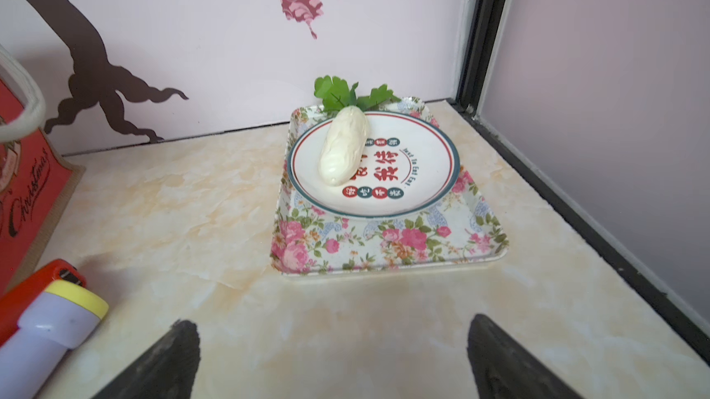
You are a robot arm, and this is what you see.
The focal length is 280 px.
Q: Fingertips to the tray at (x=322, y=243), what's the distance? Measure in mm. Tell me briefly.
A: Distance is 184 mm.
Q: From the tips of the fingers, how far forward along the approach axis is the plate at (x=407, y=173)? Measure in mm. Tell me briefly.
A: I'd say 237 mm.
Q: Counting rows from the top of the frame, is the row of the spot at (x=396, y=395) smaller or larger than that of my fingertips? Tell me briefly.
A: The row number is larger for the spot at (x=396, y=395).
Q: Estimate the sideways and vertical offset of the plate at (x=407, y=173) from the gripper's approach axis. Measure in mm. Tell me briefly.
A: It's 87 mm right and 56 mm down.
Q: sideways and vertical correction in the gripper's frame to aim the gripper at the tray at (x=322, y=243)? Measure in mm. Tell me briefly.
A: Shift 13 mm left and 92 mm down.
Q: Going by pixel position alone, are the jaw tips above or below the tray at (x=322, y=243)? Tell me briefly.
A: In the 2D image, the jaw tips are below the tray at (x=322, y=243).
